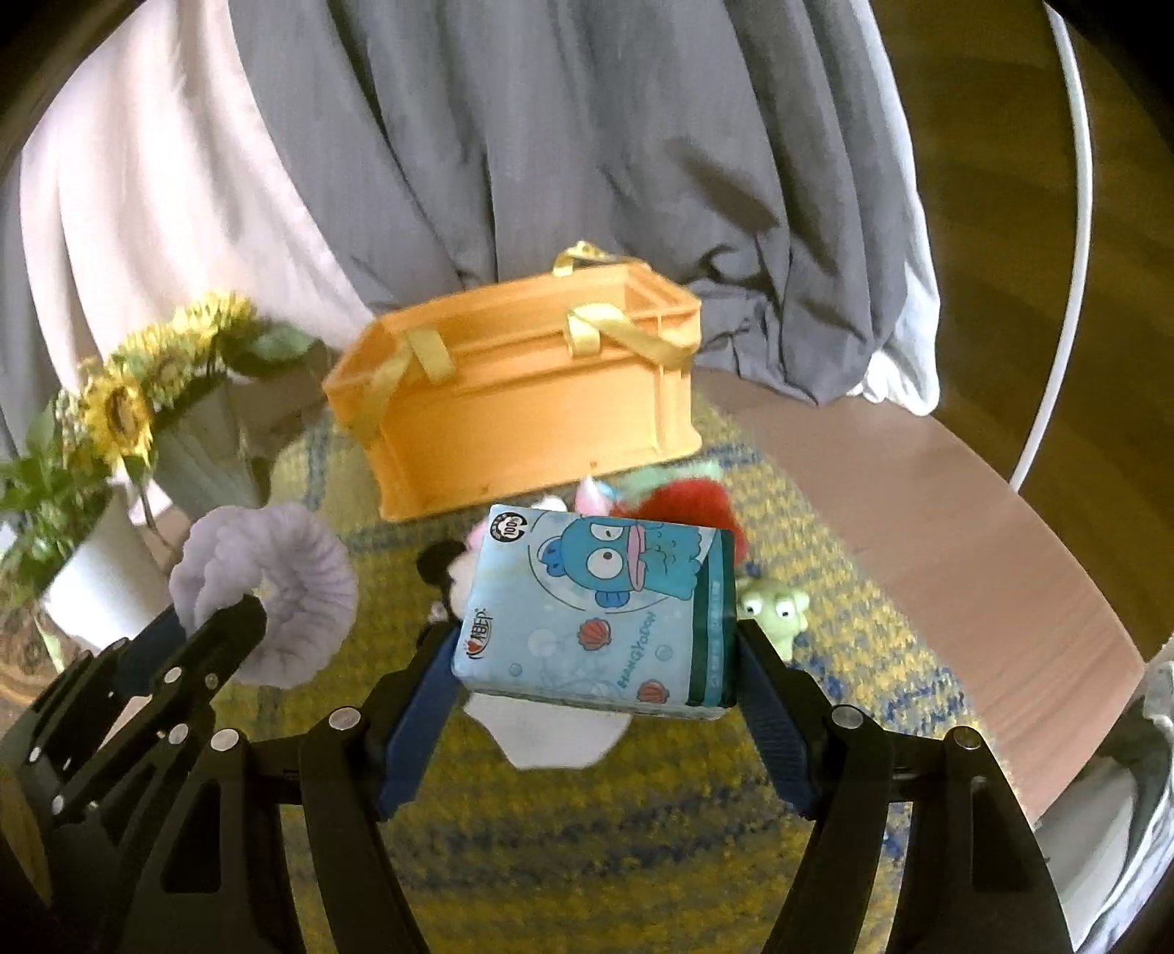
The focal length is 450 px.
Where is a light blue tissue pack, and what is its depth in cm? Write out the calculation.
Position in the image: (602, 610)
Edge pixels: (468, 601), (733, 624)
Apparent span = √((733 − 468)² + (624 − 601)²) = 266 px
Physical span ≈ 6.5 cm
Depth = focal length × physical span / apparent span = 450 × 6.5 / 266 = 11.0 cm
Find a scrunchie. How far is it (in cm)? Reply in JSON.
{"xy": [272, 580], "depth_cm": 13.2}
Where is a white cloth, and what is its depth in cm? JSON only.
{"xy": [558, 727], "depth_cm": 20.9}
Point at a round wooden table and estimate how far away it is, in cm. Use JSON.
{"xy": [954, 514], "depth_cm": 30.9}
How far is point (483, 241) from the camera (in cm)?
43.6
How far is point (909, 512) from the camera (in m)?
0.319
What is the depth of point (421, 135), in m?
0.324
